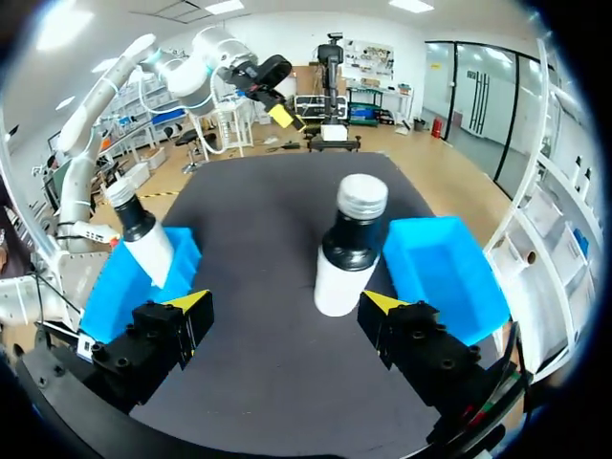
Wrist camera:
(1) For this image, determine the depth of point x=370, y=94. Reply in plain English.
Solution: Looks like 3.30m.
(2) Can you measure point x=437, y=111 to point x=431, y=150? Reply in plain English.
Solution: I get 1.53m.
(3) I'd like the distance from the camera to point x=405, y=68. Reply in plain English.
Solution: Roughly 2.95m from the viewpoint.
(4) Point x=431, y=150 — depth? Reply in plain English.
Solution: Its depth is about 2.63m.
